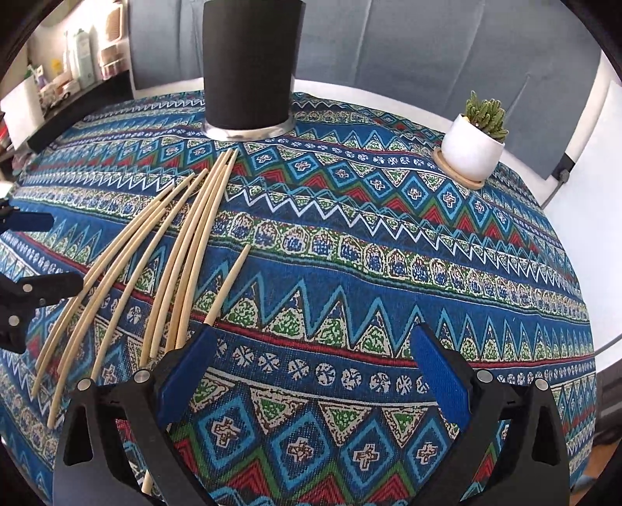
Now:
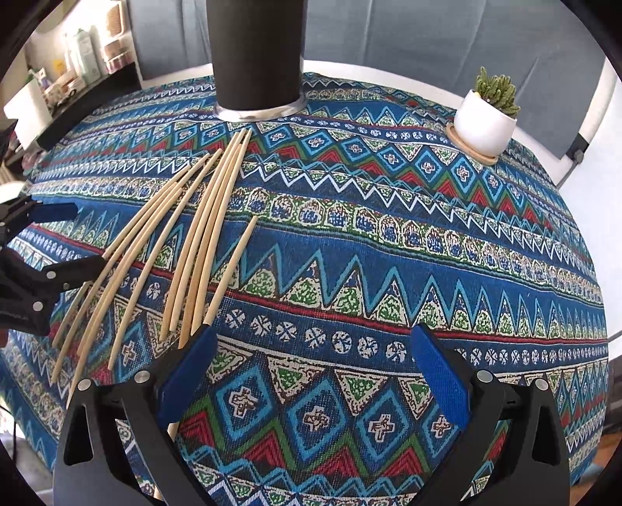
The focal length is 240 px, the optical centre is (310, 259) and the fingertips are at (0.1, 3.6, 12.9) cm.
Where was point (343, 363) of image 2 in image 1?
[327, 395]
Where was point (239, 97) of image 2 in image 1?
[228, 115]
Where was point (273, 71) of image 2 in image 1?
[263, 89]
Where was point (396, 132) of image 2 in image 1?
[383, 157]
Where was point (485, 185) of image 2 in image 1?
[471, 210]
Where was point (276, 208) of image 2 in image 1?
[260, 234]
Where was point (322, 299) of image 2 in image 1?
[305, 330]
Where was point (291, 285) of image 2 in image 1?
[274, 316]
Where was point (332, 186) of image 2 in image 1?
[317, 213]
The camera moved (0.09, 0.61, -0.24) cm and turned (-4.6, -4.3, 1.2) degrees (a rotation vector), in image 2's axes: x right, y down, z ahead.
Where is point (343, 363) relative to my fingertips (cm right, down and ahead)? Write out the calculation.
Same point in image 1: (327, 395)
Lens distortion: too large to triangulate
Depth by eye ≈ 11.1 cm
Right of the camera ≈ 1.7 cm
Down from the camera ≈ 5.2 cm
From the fingertips = (right, down, depth) - fingertips = (1.7, 5.2, 11.1) - (0.1, 3.6, 12.9) = (1.6, 1.6, -1.8) cm
If I closed now, would that point be between the fingertips? maybe
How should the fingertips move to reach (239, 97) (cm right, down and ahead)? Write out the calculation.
Same point in image 1: (228, 115)
Lens distortion: too large to triangulate
Depth by eye ≈ 18.9 cm
Right of the camera ≈ -6.9 cm
Down from the camera ≈ -15.9 cm
From the fingertips = (right, down, depth) - fingertips = (-6.9, -15.9, 18.9) - (0.1, 3.6, 12.9) = (-7.0, -19.5, 6.0) cm
If I closed now, would that point be between the fingertips? no
